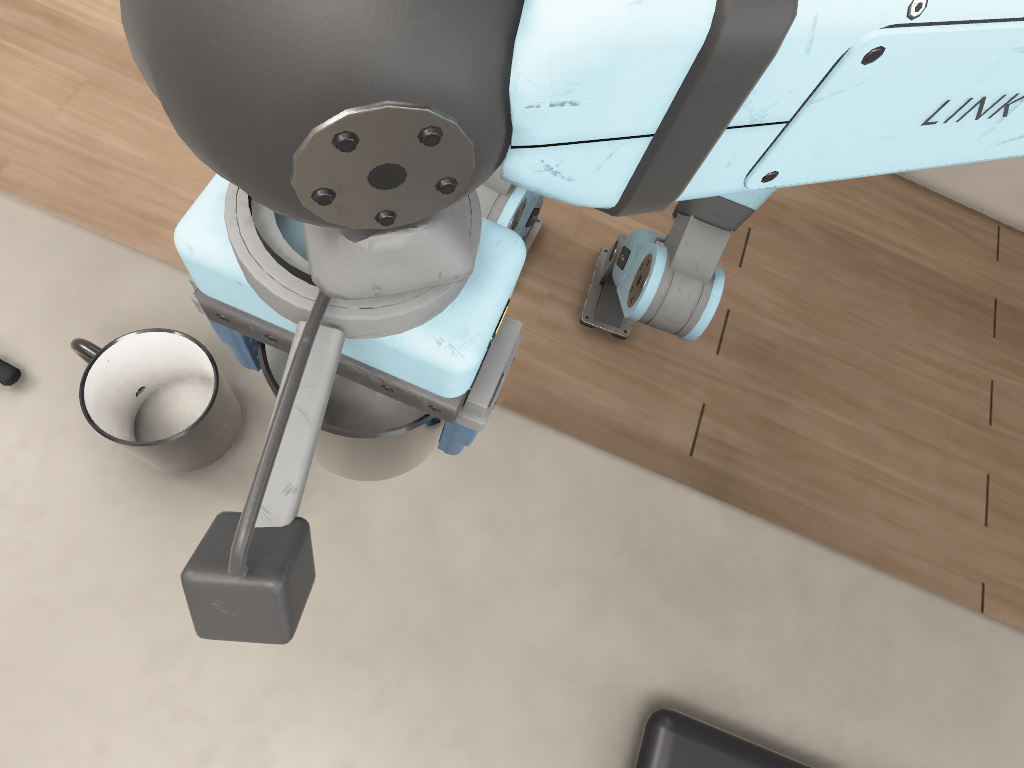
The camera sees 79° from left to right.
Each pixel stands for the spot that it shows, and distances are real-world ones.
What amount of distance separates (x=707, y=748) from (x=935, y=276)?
1.776 m

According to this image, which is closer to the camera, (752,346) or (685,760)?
(685,760)

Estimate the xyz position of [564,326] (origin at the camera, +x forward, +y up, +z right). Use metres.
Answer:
(1.473, 0.137, 0.125)

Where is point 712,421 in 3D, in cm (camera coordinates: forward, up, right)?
(145.9, -8.8, 47.3)

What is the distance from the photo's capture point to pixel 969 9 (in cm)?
11.6

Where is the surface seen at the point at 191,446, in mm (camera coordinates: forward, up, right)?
(448, -45, -232)

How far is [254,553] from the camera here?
0.477 ft

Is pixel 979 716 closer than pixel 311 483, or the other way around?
pixel 311 483

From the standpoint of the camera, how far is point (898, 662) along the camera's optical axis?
56.0cm

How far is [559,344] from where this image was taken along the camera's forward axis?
4.768 ft

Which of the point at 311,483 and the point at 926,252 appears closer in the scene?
the point at 311,483

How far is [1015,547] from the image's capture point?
1497 millimetres

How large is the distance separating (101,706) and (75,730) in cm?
2.0

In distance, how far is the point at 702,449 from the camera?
4.684 feet

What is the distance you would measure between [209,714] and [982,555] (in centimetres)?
169.3

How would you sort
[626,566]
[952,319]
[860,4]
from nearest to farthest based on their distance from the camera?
[860,4] → [626,566] → [952,319]

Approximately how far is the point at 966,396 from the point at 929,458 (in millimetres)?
240

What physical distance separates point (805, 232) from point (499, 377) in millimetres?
1771

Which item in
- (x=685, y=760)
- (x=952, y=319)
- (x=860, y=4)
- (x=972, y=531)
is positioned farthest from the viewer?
(x=952, y=319)

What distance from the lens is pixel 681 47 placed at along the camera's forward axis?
10.4 centimetres

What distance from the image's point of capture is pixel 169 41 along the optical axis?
0.093m

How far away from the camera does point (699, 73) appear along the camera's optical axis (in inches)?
4.29

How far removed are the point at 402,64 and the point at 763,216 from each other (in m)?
1.829
